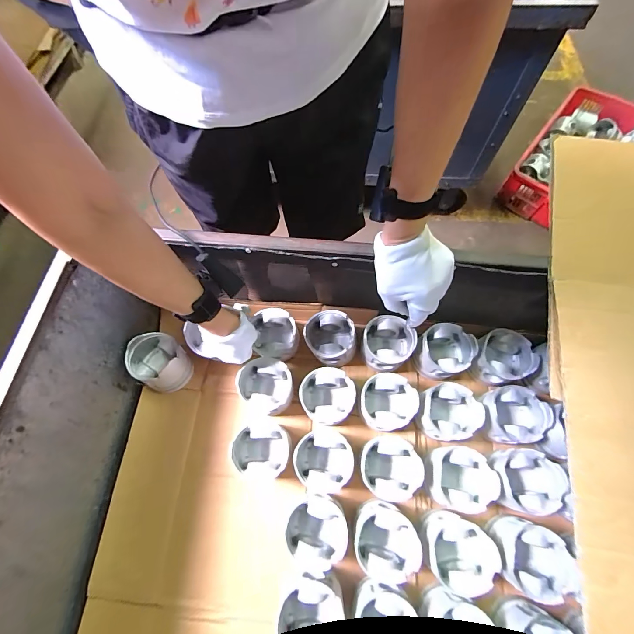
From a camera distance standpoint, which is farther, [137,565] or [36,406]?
[137,565]

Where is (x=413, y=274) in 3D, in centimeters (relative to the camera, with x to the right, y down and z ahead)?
(12.0, -5.3, 39.9)

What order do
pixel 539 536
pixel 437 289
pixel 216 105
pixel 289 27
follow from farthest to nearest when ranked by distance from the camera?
pixel 539 536 → pixel 437 289 → pixel 216 105 → pixel 289 27

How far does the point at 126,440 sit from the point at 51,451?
0.159 metres

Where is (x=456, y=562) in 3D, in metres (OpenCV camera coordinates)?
(0.217, 0.380, 0.495)

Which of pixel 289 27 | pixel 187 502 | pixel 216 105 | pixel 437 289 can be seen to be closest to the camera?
pixel 289 27

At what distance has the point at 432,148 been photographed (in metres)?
0.309

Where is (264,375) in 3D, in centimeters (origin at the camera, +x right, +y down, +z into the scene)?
(-9.7, 10.8, 59.1)

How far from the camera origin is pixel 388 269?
1.337 feet

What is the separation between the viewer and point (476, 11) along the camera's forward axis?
22.6cm

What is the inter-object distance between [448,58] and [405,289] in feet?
0.748

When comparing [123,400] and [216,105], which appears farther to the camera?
[123,400]

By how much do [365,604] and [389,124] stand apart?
73.3 centimetres

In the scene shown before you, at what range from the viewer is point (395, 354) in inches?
22.62

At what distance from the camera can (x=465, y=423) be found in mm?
552

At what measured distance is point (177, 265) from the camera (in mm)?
385

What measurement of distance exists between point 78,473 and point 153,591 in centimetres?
22.1

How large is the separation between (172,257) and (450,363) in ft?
1.559

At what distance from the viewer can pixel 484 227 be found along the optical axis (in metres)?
1.240

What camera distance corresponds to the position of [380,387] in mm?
565

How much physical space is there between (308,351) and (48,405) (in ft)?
1.372

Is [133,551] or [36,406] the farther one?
[133,551]

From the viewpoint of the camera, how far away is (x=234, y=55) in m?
0.288
